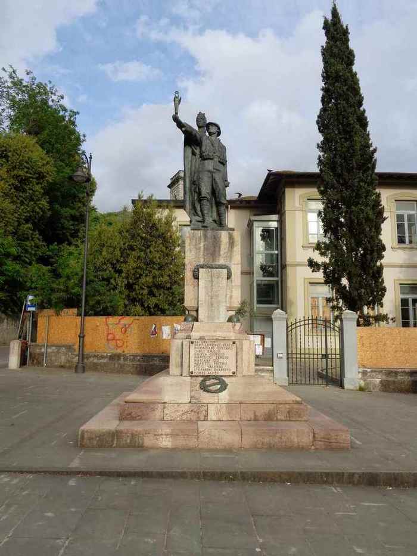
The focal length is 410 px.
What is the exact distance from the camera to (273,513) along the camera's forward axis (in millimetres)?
3557

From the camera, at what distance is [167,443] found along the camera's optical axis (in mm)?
5031

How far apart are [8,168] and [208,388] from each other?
24.6 m

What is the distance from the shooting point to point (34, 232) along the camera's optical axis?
1046 inches

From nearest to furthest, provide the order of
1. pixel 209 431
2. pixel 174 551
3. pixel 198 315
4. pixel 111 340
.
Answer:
1. pixel 174 551
2. pixel 209 431
3. pixel 198 315
4. pixel 111 340

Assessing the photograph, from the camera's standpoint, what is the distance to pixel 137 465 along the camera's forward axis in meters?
4.43

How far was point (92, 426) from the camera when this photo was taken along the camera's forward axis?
517cm

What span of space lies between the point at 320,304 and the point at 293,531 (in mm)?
19865

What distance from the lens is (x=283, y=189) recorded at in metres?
23.0

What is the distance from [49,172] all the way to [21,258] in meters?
6.03

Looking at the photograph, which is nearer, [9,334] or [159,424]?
[159,424]

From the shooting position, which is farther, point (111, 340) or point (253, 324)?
point (253, 324)

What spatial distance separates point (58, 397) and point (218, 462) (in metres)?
5.86

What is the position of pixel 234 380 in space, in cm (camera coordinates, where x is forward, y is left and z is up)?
(585, -37, -146)

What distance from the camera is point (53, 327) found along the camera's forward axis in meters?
16.1

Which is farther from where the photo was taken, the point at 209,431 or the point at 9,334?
the point at 9,334

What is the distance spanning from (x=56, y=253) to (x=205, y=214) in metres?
22.5

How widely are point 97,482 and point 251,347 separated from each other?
2.98m

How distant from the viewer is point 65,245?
2684 centimetres

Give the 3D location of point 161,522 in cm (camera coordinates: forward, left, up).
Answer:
(332, 38, -198)

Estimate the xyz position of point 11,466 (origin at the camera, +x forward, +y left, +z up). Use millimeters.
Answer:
(4453, 2143, -2056)

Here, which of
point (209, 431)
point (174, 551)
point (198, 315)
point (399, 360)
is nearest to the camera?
point (174, 551)

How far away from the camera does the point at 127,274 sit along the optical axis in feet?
65.4
